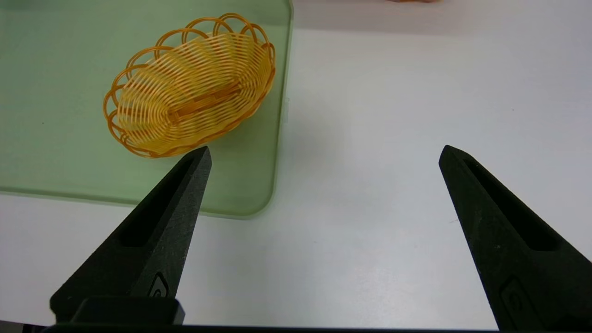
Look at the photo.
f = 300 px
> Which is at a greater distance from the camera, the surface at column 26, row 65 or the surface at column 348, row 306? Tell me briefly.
The surface at column 26, row 65 is further.
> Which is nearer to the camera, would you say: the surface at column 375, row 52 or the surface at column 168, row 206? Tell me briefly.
The surface at column 168, row 206, by the look of it.
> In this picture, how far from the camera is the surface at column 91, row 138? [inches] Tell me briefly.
Roughly 13.8 inches from the viewpoint.
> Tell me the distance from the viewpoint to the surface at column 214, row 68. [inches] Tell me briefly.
13.0 inches from the camera.
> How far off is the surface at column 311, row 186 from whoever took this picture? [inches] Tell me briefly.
It's roughly 13.0 inches from the lens.
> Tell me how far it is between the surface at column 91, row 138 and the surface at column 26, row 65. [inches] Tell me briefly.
They're about 5.1 inches apart.
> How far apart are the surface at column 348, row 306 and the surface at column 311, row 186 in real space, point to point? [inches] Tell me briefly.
I get 5.2 inches.
